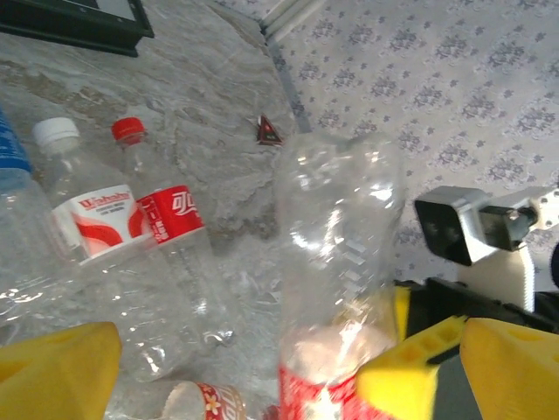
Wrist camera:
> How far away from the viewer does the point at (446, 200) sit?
19.9 cm
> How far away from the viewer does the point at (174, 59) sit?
47.8 cm
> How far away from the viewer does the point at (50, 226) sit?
26.5 cm
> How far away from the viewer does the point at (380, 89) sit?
66.7 cm
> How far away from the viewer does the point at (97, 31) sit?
36.3 cm
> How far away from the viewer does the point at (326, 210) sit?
14.8 cm
